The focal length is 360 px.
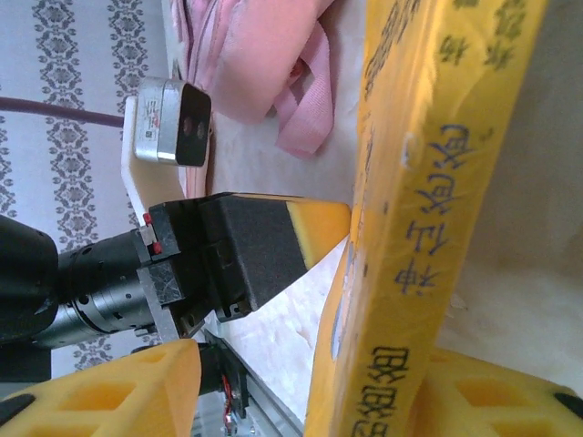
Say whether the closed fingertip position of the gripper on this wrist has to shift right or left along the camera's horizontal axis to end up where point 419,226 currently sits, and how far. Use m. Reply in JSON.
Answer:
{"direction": "right", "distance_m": 0.017}

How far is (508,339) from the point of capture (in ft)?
0.427

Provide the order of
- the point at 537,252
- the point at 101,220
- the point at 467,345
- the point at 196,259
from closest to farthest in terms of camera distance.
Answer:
the point at 537,252 → the point at 467,345 → the point at 196,259 → the point at 101,220

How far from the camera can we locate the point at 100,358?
739mm

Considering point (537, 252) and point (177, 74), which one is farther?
point (177, 74)

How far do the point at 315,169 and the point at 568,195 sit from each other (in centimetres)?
15.5

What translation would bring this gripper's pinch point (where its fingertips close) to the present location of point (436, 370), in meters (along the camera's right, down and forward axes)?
(0.029, -0.005, -0.021)

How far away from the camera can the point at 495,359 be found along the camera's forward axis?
0.446 ft

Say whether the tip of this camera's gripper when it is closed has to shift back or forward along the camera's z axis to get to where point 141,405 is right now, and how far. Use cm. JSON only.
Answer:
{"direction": "back", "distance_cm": 3.2}

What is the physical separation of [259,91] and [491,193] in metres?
0.154

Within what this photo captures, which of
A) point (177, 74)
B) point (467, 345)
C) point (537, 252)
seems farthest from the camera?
point (177, 74)

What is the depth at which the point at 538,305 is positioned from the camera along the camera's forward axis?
119 millimetres

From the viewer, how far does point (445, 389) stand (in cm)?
6.5

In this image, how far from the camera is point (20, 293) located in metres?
0.159

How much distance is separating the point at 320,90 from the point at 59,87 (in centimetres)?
71.1

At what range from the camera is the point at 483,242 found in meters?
0.136

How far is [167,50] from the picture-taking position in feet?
2.411

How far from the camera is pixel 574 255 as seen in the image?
0.356 feet

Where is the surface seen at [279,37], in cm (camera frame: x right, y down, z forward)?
(-0.7, -10.2, 19.6)

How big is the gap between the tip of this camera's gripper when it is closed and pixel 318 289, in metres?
0.165

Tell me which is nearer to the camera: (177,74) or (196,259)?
(196,259)

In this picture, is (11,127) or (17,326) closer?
(17,326)

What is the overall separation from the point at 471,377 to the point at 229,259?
0.421 ft

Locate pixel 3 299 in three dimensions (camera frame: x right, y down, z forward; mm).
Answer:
(-124, 33, 153)

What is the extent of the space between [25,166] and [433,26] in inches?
32.79

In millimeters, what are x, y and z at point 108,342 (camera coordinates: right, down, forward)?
(-384, 253, 746)
